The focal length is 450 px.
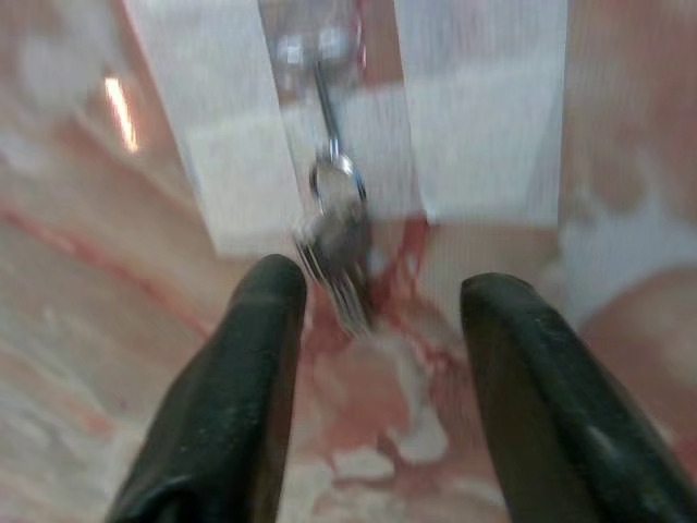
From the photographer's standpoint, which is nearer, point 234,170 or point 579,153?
point 579,153

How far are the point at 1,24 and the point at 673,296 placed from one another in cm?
20.2

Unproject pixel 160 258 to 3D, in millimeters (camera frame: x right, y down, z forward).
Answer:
(-69, 0, 158)

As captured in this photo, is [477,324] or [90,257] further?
[90,257]

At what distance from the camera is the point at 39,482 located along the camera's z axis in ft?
0.999

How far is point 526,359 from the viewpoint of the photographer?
6.9cm

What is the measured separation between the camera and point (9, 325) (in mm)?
204

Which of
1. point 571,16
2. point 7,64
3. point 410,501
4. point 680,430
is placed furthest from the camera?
point 410,501

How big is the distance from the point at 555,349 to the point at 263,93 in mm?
93

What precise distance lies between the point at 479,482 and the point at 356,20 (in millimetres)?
187

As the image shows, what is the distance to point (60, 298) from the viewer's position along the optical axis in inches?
7.25

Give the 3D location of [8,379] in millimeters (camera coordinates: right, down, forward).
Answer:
(-183, 64, 233)

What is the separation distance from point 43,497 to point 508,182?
389mm

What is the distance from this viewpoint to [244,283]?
0.098 m

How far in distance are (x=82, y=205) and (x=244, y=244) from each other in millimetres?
60

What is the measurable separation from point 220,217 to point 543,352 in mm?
107

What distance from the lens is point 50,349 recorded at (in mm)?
208

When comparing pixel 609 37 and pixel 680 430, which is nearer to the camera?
pixel 609 37

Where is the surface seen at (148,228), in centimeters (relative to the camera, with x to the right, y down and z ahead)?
(-7.0, -1.1, 15.2)

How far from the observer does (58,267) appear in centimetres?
17.4

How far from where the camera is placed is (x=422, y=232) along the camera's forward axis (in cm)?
12.8

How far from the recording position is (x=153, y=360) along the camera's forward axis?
0.194 metres

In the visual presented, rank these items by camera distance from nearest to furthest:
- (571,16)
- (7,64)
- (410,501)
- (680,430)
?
1. (571,16)
2. (7,64)
3. (680,430)
4. (410,501)
